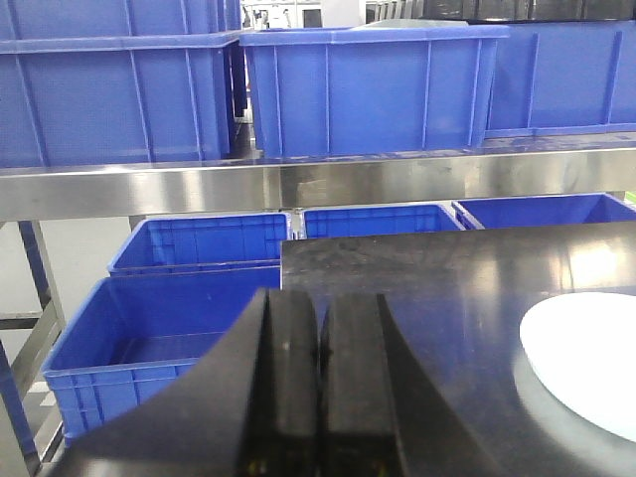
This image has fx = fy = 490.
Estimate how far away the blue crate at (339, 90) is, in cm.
65.9
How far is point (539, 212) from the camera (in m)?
1.451
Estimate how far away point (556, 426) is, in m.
0.343
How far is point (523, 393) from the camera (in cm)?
37.5
